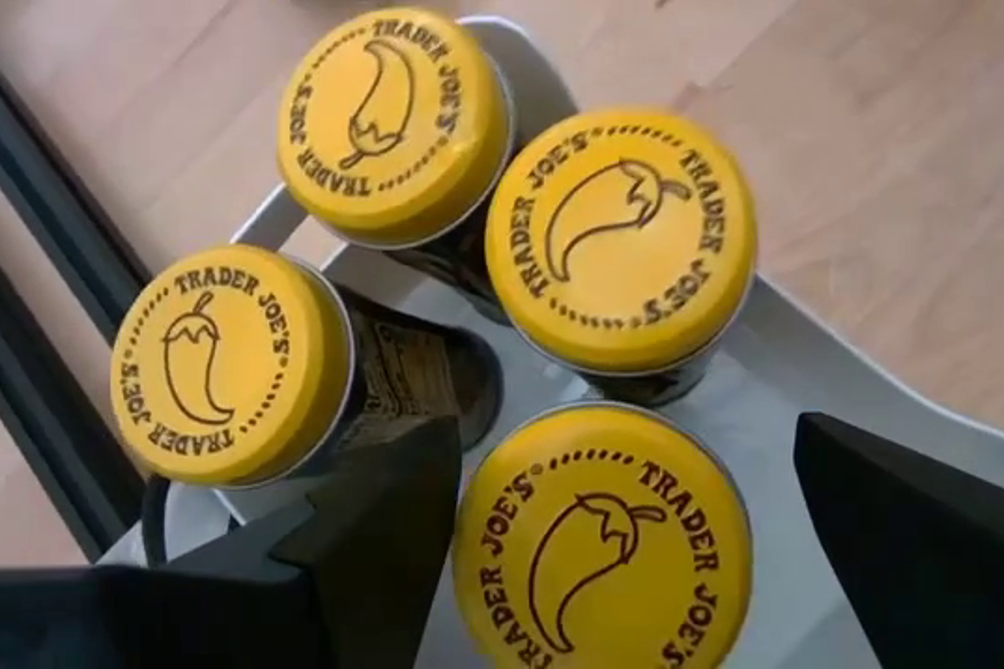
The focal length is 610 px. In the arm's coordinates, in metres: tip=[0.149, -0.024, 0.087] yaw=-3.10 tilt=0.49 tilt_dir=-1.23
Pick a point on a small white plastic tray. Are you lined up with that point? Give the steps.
Small white plastic tray: pixel (520, 51)
Spot straight below the gripper: (620, 445)
Offset right in the image ≈ -0.025 m
Offset up in the image ≈ 0.095 m
Image right, in the arm's axes = (cos(yaw), sin(yaw)) = (cos(-3.10), sin(-3.10)) = (-0.999, -0.042)
Image up, in the arm's axes = (-sin(yaw), cos(yaw)) = (0.042, -0.999)
Move = offset right × image right + offset up × image up = -0.025 × (-0.999, -0.042) + 0.095 × (0.042, -0.999) = (0.029, -0.094) m
New position = tip + move = (0.149, -0.024) + (0.029, -0.094) = (0.178, -0.118) m
Distance to move = √(0.029² + (-0.094)²) = 0.098 m
Lined up (within 0.02 m)? 0.098 ≥ 0.02, so no
